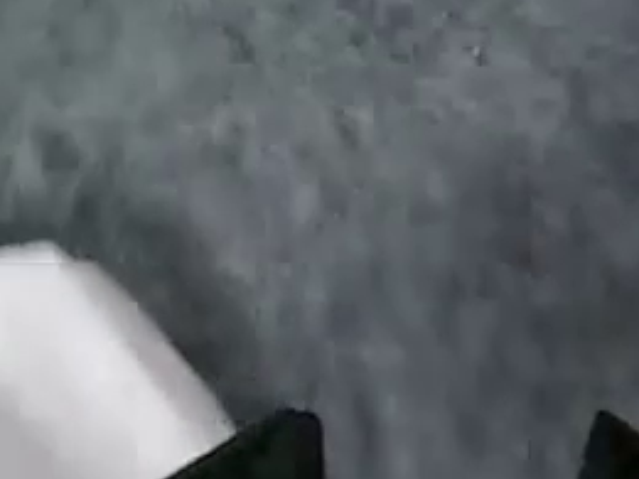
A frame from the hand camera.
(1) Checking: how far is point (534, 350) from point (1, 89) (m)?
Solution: 0.088 meters.
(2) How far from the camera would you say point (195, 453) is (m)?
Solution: 0.167 meters.
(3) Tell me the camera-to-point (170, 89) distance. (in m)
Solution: 0.166 meters.
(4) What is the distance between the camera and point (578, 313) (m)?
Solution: 0.168 meters.
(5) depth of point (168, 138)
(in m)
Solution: 0.166 meters.
